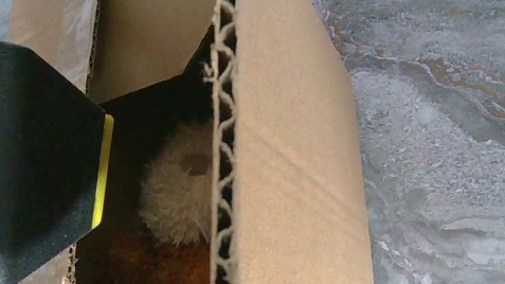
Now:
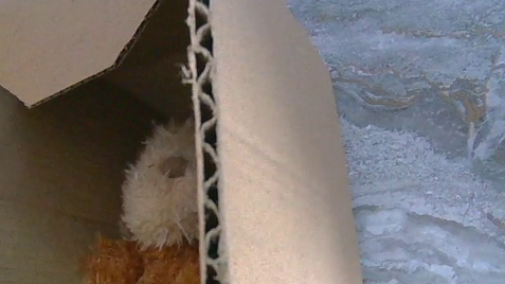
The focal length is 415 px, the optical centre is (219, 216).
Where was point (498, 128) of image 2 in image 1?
out of view
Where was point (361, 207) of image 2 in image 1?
[465, 229]
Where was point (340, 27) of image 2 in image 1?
[472, 24]
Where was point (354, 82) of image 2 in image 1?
[479, 88]
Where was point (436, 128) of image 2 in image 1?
out of view
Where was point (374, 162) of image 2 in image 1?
[489, 183]
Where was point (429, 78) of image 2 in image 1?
out of view
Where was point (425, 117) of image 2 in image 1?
out of view
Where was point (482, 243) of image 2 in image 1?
out of view
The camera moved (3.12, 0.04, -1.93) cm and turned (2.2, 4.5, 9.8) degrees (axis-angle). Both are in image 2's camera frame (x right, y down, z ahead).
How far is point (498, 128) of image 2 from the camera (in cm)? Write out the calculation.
Same point in image 1: out of view, so can't triangulate
Estimated depth ≈ 23.7 cm
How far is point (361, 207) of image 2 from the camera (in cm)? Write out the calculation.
Same point in image 1: (465, 229)
Lens distortion: small
Corrected for the turn = (465, 229) rotated by (-2.2, -4.5, -9.8) degrees = (423, 206)
Shift in x = 423 − 361 = 62 px
Pixels from centre = 423 − 219 = 204 px
Depth = (focal length × move right − pixels from centre × move ahead) ÷ shift = (415 × 3.12 − 204 × (-1.93)) ÷ 62 = (1294.8 − (-393.72)) ÷ 62 = 1688.52 ÷ 62 = 27.2 cm
